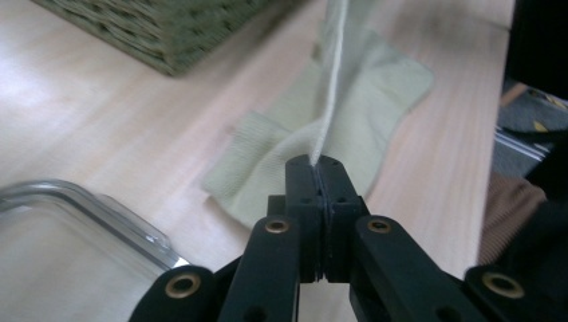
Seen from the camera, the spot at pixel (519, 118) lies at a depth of 123.9 cm.
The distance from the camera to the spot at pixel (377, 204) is 16.0 cm.
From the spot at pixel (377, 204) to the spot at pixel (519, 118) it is 145.7 cm.
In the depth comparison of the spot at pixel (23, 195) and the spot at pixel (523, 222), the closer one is the spot at pixel (23, 195).
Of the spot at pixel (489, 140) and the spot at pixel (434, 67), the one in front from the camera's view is the spot at pixel (489, 140).
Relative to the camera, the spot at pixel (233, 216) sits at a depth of 13.7 cm.
